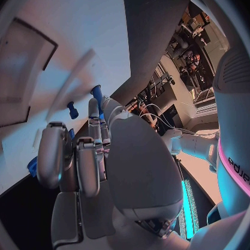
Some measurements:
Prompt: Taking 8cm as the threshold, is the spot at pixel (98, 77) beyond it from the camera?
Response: yes

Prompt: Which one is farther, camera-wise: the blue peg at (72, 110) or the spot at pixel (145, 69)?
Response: the spot at pixel (145, 69)

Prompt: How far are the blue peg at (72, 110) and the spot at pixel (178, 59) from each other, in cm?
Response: approximately 339.4cm

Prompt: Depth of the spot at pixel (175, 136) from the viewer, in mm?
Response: approximately 406mm

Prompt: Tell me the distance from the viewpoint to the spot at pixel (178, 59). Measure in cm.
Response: approximately 214.4cm

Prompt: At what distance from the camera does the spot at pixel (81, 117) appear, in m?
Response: approximately 0.187m

